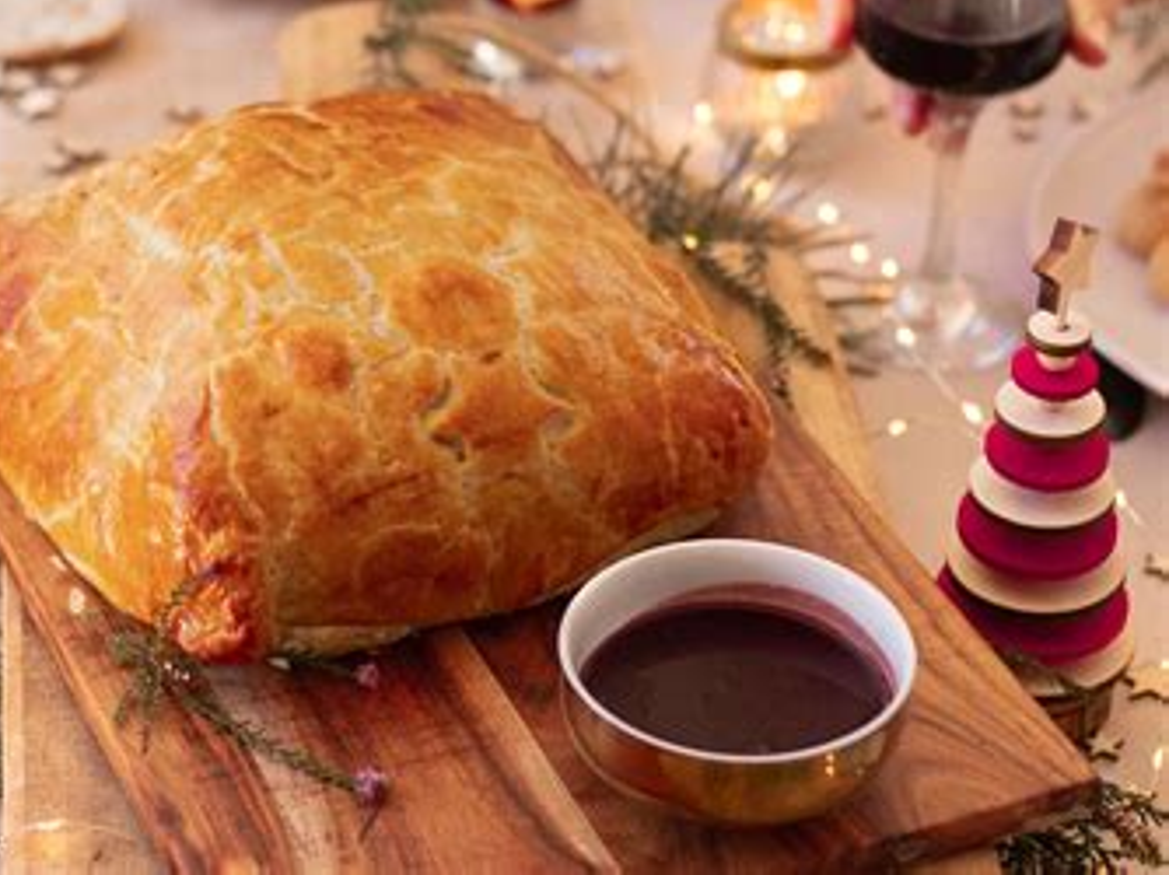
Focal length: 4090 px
nearer the camera? pixel (477, 502) or the pine sprig at (642, 176)

pixel (477, 502)

How far away does the golden puff pastry crust at (348, 372) sit from the point where this was shot?

4.2 ft

camera to pixel (708, 498) longer than camera to pixel (131, 82)?

nope

What depth would a depth sensor at the camera report for the small bowl of sauce at (733, 680)?

4.0 ft

how far away is pixel (628, 267) from the camera in this shot

4.4 ft

